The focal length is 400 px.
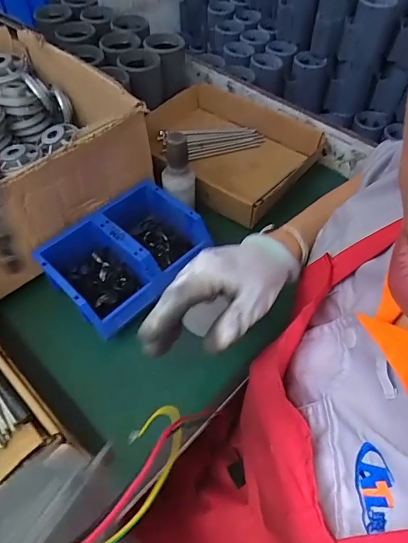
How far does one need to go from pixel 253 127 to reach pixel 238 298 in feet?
1.86

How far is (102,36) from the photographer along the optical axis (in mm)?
774

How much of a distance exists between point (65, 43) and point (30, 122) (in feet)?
0.75

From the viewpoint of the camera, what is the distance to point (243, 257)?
1.130ft

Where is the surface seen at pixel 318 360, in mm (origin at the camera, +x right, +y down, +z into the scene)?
(86, 67, 301)

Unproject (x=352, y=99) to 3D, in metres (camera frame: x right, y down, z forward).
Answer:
(0.378, -0.438, 1.015)

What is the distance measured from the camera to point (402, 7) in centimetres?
89.6

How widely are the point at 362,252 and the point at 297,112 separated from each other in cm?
54.2

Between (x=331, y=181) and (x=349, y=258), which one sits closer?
(x=349, y=258)

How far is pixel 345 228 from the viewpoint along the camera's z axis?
330 millimetres

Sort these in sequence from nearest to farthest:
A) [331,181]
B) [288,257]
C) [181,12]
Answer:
1. [288,257]
2. [331,181]
3. [181,12]

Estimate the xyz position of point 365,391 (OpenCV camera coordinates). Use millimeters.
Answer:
(101, 75, 249)

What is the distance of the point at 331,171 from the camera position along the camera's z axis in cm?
76.3

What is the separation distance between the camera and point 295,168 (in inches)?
29.34

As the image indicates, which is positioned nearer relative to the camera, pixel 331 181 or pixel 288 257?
pixel 288 257

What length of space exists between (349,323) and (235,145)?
1.910 ft

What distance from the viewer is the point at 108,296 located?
547 millimetres

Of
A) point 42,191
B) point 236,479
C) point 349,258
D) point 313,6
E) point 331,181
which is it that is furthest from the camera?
point 313,6

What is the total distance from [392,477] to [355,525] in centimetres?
4.2

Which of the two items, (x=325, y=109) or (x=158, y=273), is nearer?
(x=158, y=273)

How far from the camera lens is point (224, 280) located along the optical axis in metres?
0.33

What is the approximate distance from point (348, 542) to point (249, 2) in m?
1.28

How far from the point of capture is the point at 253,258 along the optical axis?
1.147 feet
